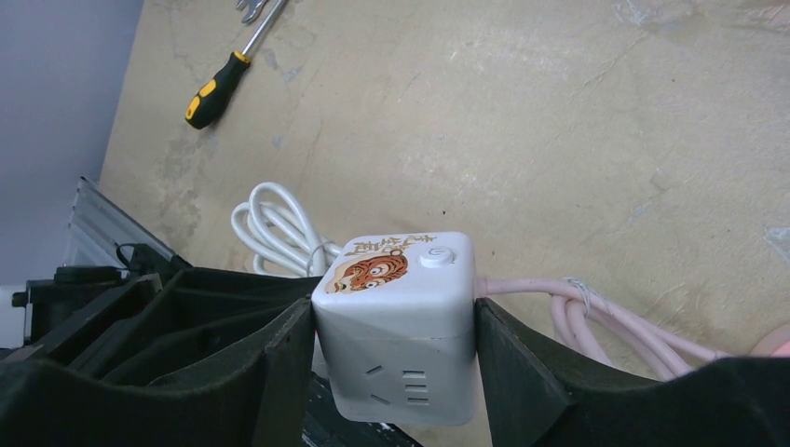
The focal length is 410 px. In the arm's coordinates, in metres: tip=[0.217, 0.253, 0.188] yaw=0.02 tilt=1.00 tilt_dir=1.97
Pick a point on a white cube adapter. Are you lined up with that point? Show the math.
White cube adapter: at (393, 295)
Spot straight below the gripper: (397, 300)
Gap right in the image ~ 0.008 m
Gap up in the image ~ 0.003 m
Image right, in the arm's axes = (cos(yaw), sin(yaw)) = (cos(0.02), sin(0.02)) = (1.000, 0.020)
Image up, in the arm's axes = (-sin(yaw), cos(yaw)) = (-0.020, 1.000)
Move = gap right * image right + gap up * image up = 0.008 * (1.000, 0.020) + 0.003 * (-0.020, 1.000) = (0.008, 0.003) m
Goal = tip + move = (0.217, 0.253) + (0.008, 0.003) = (0.225, 0.256) m
Length of the move = sqrt(0.008**2 + 0.003**2) = 0.009 m
Lined up (within 0.02 m)? 0.009 < 0.02, so yes
